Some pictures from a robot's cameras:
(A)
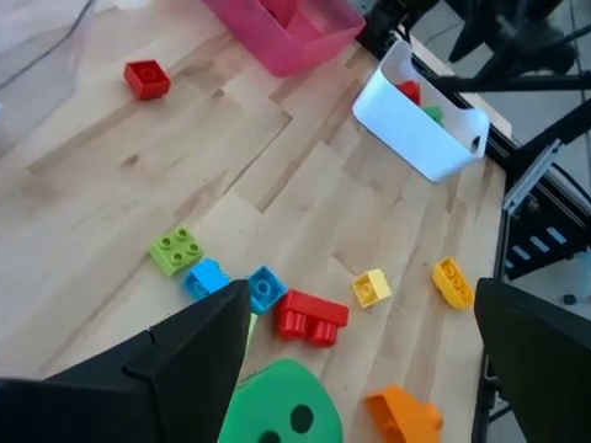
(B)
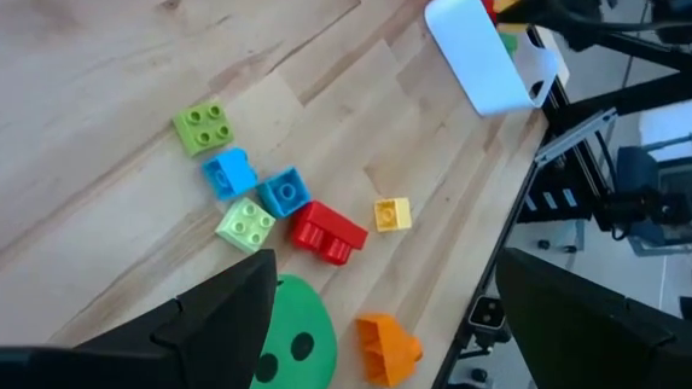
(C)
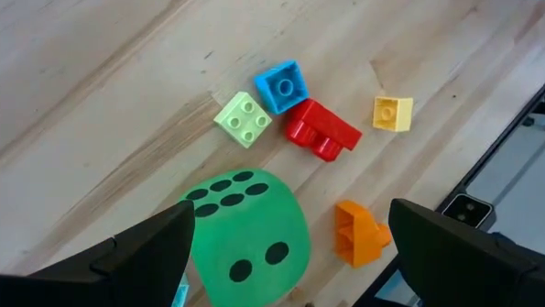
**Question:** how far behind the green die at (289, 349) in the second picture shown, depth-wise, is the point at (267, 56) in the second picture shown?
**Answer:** 11.1 centimetres

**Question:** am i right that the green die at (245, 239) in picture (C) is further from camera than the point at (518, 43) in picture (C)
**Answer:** no

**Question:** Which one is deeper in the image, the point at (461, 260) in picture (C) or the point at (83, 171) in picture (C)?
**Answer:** the point at (83, 171) in picture (C)

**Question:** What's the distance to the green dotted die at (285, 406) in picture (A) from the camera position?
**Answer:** 25.9 centimetres

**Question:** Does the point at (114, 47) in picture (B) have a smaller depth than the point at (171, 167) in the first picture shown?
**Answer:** yes

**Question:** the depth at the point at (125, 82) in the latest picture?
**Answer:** 20.7 centimetres

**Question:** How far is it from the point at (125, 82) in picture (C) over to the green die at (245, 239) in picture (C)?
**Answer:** 13.7 centimetres

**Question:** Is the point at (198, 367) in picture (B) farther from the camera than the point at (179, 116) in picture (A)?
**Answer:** no

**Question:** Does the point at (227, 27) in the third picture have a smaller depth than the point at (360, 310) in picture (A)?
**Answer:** yes

